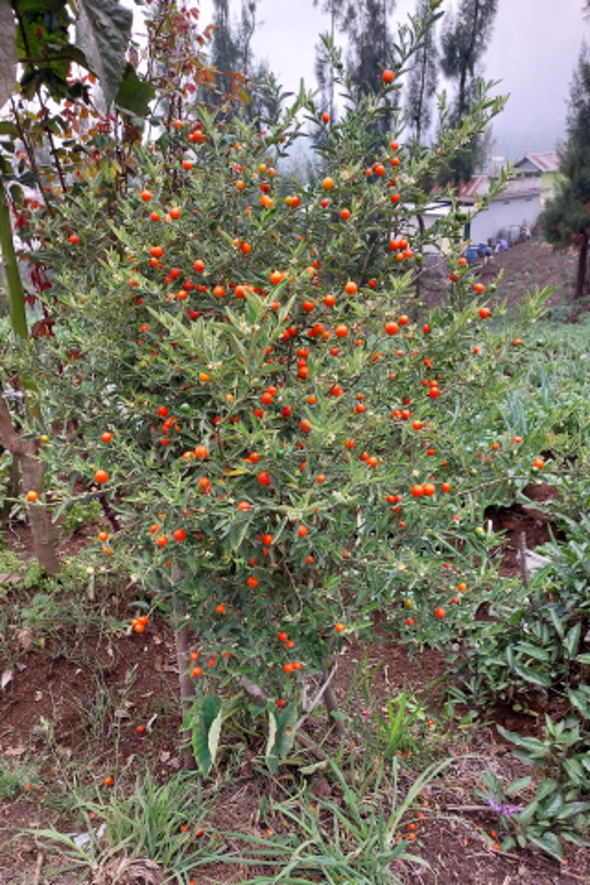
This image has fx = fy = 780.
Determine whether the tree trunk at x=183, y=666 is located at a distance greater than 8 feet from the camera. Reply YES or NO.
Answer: NO
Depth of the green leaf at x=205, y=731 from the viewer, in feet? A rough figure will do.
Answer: 5 feet
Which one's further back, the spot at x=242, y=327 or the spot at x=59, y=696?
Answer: The spot at x=59, y=696
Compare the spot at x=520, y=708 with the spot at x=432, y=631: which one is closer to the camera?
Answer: The spot at x=432, y=631
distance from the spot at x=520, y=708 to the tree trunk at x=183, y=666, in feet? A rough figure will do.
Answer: 3 feet
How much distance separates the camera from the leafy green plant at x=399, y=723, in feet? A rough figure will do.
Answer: 6 feet
